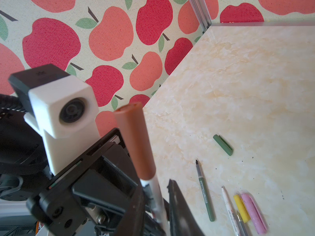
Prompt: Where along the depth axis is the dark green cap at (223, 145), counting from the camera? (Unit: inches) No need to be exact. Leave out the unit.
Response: 13

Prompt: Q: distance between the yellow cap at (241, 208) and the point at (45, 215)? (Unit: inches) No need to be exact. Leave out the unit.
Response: 12

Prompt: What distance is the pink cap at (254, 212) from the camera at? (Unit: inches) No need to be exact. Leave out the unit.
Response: 10

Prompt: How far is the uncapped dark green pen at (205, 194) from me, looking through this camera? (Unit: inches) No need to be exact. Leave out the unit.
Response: 12

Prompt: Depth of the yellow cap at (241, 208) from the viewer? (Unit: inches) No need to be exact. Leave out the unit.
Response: 10

